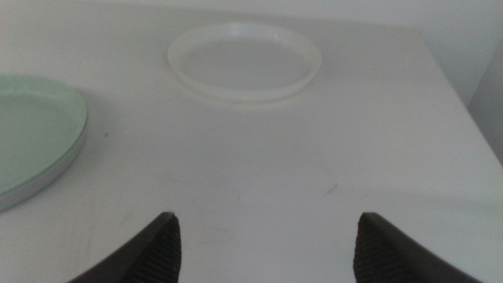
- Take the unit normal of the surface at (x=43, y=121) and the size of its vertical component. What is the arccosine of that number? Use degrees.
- 0°
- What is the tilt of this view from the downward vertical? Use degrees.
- 49°
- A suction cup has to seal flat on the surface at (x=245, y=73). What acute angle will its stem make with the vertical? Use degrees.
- 1°
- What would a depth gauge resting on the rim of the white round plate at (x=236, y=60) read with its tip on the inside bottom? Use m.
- 0.016 meters
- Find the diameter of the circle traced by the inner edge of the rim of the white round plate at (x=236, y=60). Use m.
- 0.174 meters
